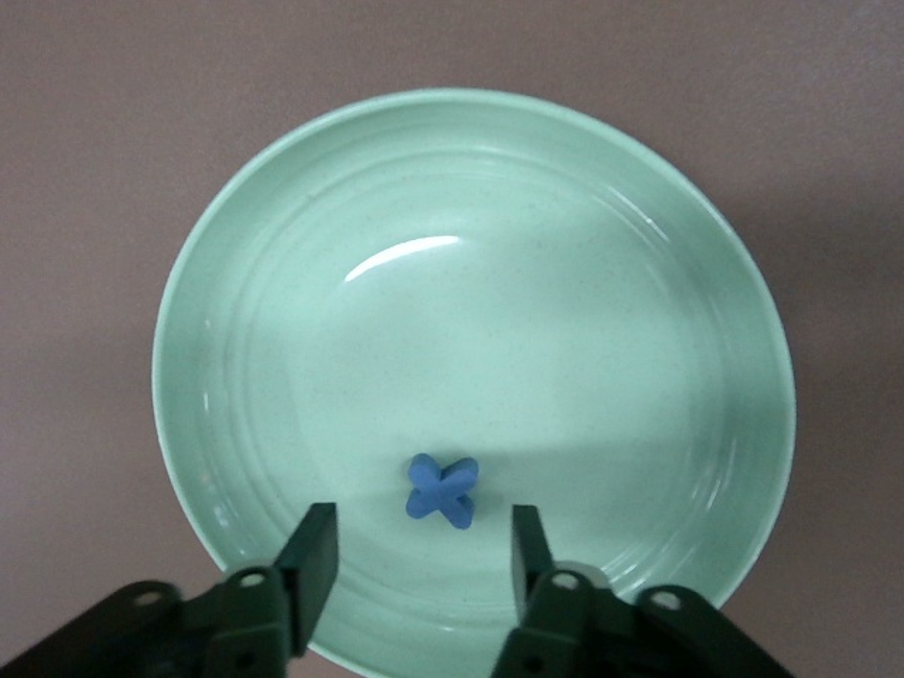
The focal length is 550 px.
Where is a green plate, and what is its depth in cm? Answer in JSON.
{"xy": [565, 283], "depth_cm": 17.4}
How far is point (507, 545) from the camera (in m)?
0.199
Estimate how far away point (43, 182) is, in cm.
20.1
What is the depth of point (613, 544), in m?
0.189
